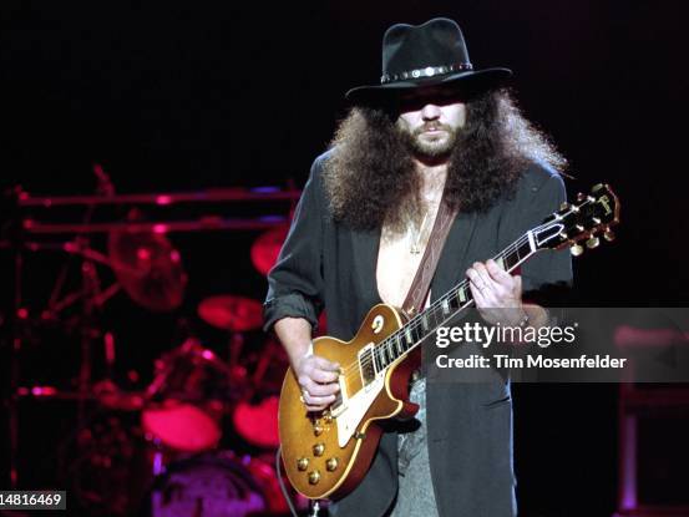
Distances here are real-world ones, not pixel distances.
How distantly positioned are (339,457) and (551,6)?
561 centimetres

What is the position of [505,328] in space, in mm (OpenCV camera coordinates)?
(416, 181, 4494)

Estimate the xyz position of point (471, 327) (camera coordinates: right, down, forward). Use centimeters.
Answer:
(35, 19, 484)

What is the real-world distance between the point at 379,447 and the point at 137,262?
8.34 meters

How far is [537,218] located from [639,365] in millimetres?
4813

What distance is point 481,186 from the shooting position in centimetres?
512

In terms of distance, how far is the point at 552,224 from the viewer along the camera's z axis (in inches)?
180

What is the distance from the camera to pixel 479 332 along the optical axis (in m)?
4.82

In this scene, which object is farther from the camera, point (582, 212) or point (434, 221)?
point (434, 221)

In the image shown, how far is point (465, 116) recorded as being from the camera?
552cm

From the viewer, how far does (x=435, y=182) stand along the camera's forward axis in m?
5.59

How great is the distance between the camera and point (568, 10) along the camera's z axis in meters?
10.0

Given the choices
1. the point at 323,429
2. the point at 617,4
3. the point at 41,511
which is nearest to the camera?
the point at 323,429

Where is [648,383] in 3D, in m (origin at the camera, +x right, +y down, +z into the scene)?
(1.66, 0.68, 9.47)

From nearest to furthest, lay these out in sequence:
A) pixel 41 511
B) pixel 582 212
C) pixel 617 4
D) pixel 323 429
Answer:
pixel 582 212, pixel 323 429, pixel 617 4, pixel 41 511

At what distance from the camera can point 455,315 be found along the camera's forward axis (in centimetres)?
483

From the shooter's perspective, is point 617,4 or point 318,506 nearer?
point 318,506

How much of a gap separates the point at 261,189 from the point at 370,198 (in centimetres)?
683

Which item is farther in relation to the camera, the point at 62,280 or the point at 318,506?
the point at 62,280

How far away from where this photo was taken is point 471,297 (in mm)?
4705

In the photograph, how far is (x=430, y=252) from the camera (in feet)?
16.9

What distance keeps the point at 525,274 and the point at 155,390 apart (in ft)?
27.9

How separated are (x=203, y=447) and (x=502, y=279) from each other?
874 cm
